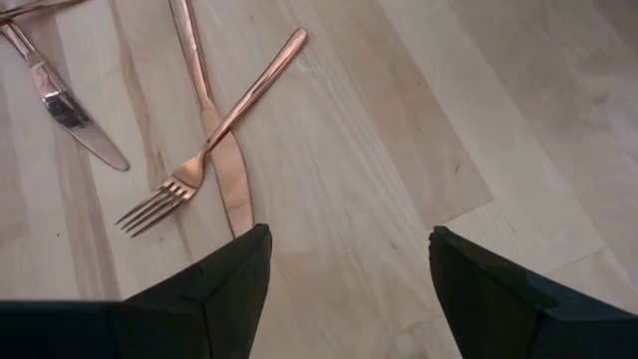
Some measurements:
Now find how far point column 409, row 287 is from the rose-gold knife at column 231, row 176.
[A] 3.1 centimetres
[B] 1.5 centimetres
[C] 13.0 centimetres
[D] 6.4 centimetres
C
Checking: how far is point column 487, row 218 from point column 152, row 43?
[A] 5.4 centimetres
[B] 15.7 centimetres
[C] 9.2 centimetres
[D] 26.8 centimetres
D
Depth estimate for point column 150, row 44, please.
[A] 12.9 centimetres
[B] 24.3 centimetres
B
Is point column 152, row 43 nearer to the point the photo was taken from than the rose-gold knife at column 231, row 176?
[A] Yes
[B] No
B
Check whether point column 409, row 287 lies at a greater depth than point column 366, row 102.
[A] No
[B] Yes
A
